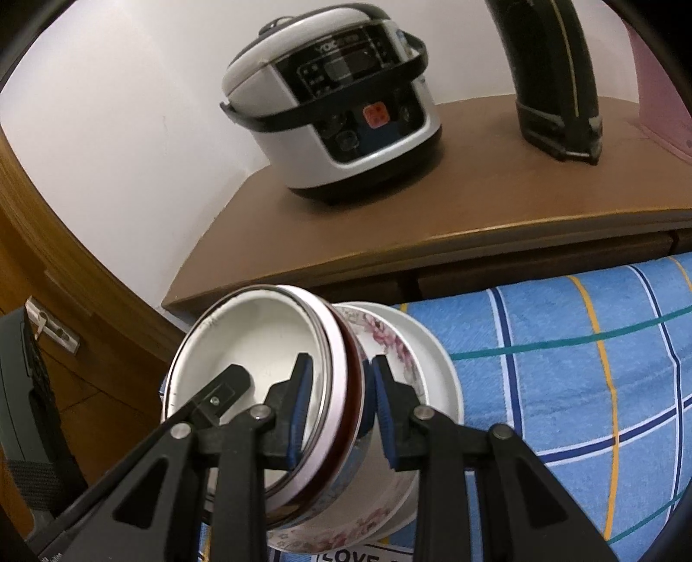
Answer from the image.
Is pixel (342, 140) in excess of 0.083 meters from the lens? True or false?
True
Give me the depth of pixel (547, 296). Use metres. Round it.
0.16
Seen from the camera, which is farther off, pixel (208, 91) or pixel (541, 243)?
pixel (208, 91)
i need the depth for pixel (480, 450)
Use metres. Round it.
0.06
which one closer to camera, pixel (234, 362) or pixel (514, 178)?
pixel (234, 362)
